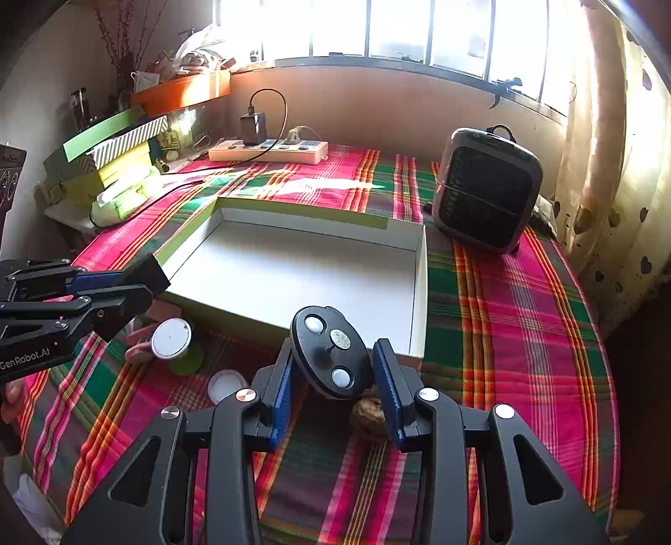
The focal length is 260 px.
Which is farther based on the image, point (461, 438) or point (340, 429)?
point (340, 429)

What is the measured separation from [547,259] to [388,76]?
49.1cm

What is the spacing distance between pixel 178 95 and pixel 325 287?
571mm

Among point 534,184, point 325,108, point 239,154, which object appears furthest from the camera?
point 325,108

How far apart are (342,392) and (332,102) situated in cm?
62.9

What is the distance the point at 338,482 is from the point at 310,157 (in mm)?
464

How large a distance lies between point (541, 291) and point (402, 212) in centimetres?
20.6

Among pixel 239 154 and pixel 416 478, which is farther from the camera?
pixel 239 154

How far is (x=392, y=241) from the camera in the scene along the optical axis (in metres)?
0.263

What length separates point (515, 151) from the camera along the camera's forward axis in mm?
189

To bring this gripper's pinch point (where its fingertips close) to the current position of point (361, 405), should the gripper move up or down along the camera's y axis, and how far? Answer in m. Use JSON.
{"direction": "down", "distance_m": 0.036}

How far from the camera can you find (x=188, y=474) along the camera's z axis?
52 millimetres

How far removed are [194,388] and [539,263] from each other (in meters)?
0.413

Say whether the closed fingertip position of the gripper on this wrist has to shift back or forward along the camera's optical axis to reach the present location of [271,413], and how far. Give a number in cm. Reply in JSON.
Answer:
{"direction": "back", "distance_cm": 5.6}

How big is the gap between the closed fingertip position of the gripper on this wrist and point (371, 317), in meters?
0.084

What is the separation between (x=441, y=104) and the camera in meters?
0.435

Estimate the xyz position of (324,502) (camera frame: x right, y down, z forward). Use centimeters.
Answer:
(-0.6, 13.3, 11.2)

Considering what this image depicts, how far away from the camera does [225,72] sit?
455 mm

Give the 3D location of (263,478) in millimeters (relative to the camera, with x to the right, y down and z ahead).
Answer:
(-44, 122, 121)

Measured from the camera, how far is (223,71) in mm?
448

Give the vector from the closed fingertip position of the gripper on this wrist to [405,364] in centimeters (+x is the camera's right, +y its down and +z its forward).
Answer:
(4.4, 1.6, 2.3)

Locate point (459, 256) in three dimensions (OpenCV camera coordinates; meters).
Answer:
(0.141, -0.028, 0.266)

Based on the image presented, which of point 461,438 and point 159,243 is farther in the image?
point 159,243

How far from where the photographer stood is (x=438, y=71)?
0.387m

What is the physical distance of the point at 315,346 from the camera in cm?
10.8

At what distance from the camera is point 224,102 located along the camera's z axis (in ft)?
1.775

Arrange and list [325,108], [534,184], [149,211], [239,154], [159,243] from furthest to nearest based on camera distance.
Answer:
[325,108] > [239,154] > [149,211] > [159,243] > [534,184]
